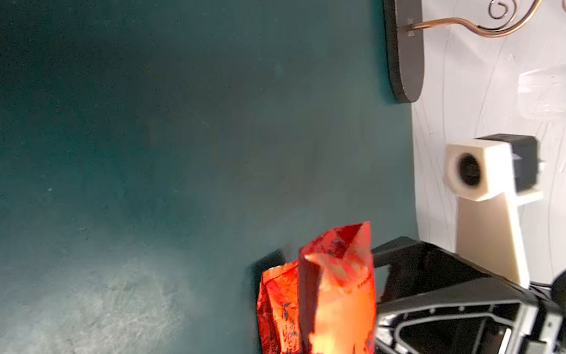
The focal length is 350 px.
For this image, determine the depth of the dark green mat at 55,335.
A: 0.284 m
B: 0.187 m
B: 0.187 m

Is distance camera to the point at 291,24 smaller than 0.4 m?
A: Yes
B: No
A: Yes

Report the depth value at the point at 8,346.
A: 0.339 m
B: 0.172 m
B: 0.172 m

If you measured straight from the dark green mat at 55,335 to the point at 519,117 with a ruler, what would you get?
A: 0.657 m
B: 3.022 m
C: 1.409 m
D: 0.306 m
A: 0.657 m

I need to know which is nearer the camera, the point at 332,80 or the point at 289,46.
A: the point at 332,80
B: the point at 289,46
B: the point at 289,46

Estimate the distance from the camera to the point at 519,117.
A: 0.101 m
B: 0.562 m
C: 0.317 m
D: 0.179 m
B: 0.562 m

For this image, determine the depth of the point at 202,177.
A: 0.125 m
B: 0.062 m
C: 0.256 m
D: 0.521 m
C: 0.256 m

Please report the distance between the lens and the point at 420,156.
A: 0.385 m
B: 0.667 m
B: 0.667 m

